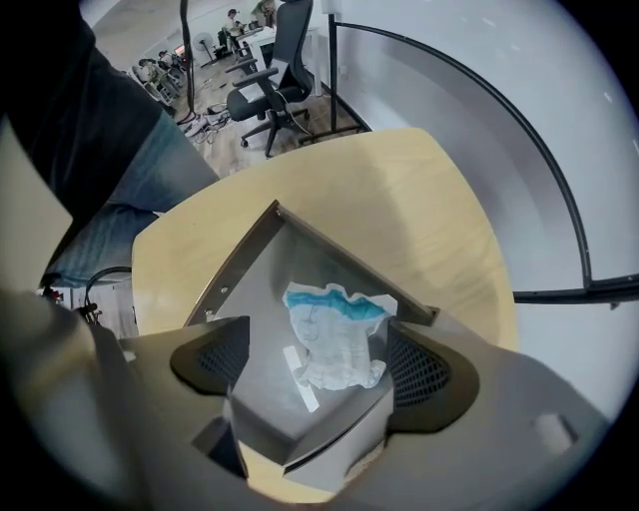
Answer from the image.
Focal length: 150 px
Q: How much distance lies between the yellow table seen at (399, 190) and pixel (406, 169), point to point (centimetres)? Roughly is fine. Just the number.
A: 4
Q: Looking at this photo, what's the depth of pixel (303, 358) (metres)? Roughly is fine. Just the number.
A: 0.13
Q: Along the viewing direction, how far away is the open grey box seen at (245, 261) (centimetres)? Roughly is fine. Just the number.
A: 15
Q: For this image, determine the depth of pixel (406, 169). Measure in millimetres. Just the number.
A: 178
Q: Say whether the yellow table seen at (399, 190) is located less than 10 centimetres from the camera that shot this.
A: No
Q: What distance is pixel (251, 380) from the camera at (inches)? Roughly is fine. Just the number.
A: 5
